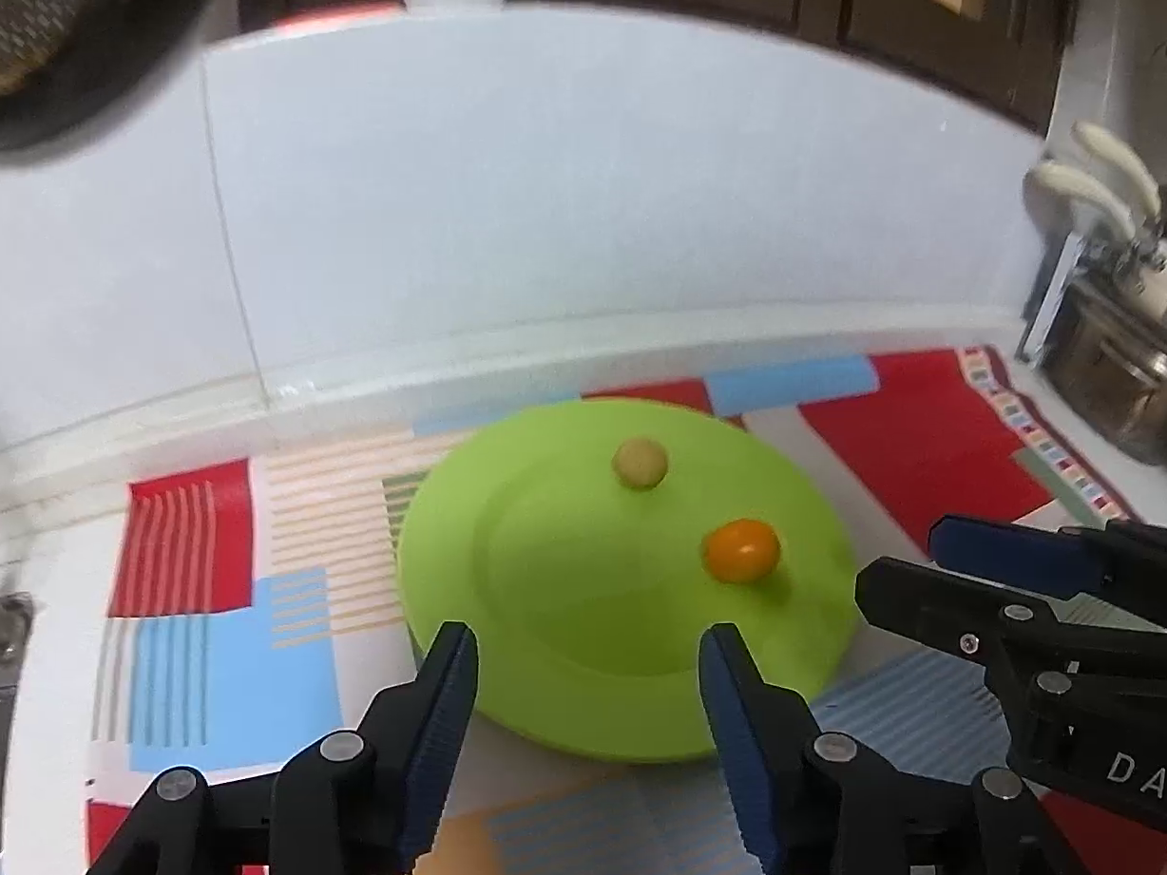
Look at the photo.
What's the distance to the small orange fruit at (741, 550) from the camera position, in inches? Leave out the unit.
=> 10.2
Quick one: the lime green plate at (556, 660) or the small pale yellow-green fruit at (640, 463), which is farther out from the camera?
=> small pale yellow-green fruit
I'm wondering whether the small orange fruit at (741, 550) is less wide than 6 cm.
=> yes
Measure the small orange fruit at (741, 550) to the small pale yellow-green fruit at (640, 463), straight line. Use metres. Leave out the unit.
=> 0.078
